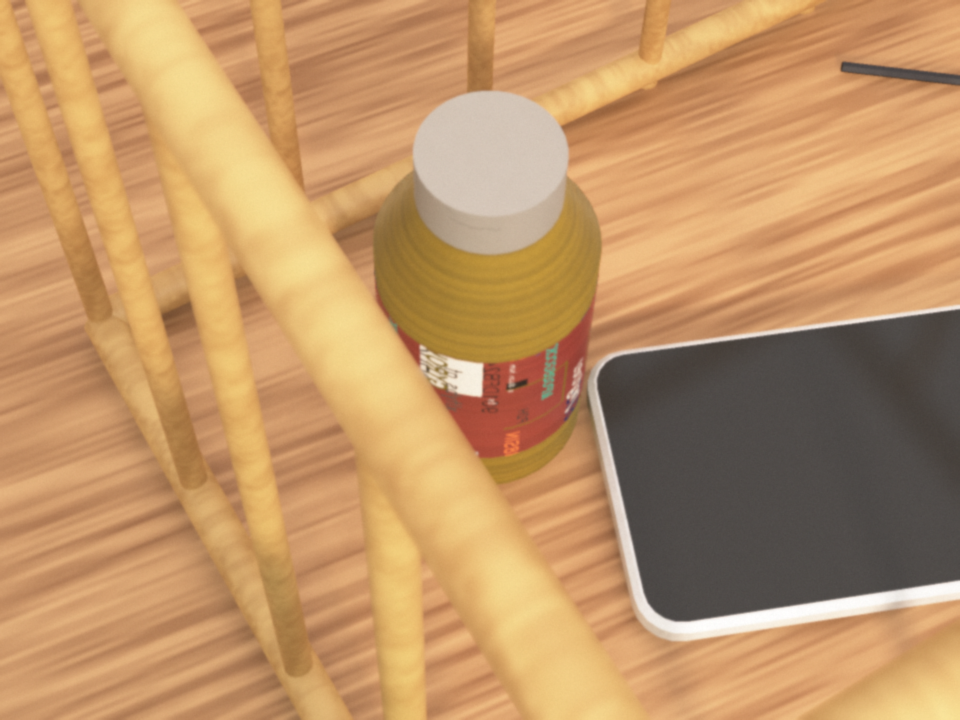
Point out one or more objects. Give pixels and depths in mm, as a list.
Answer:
- bottle (493, 275): 329 mm

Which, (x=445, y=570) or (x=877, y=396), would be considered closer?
(x=445, y=570)

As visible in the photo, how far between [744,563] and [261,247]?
23.3 cm

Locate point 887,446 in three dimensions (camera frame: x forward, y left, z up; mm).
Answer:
(394, -96, -20)

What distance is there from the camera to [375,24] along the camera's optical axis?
1.529 feet

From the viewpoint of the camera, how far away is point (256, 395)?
0.256 m

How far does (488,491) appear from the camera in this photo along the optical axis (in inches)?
6.13

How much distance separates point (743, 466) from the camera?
0.391m

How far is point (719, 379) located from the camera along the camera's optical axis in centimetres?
40.2

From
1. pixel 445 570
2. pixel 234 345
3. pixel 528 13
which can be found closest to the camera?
pixel 445 570

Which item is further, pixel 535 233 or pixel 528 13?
pixel 528 13

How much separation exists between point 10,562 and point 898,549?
20.3 centimetres

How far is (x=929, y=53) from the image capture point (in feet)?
1.523

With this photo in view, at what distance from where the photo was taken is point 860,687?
148mm

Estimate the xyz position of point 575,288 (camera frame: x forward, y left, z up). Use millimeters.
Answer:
(340, -19, 15)

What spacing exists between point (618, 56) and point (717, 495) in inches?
5.44

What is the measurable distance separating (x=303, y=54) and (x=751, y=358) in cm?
15.2

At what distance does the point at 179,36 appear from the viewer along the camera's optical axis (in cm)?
18.1
